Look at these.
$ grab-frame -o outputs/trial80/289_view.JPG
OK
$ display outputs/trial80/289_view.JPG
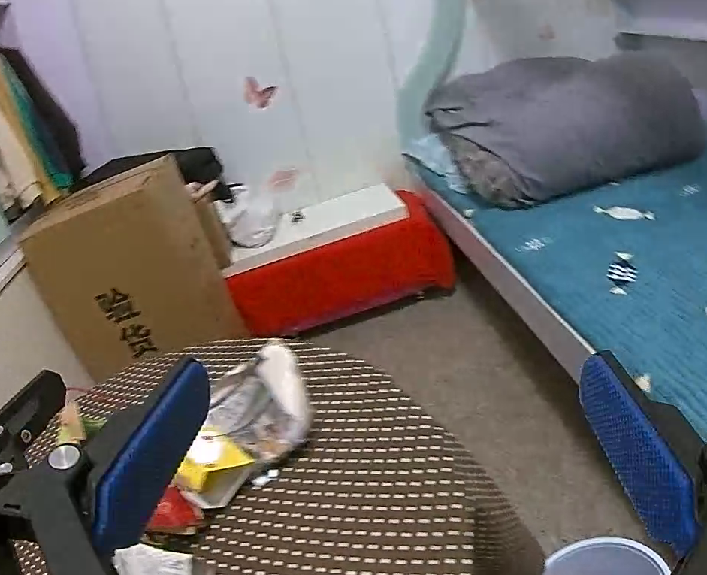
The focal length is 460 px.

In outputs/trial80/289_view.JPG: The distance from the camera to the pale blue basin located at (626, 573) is 23 in.
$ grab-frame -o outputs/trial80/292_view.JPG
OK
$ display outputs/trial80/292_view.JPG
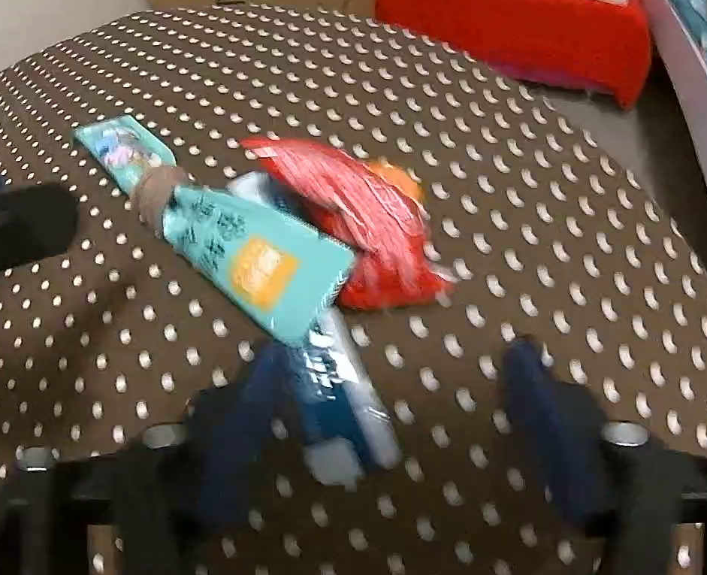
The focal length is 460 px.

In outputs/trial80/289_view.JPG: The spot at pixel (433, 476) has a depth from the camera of 14 in.
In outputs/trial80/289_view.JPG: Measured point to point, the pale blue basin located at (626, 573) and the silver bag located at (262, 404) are 28 in apart.
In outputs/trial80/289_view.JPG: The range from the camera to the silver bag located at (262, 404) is 17 in.
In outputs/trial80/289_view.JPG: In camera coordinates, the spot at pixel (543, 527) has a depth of 35 in.
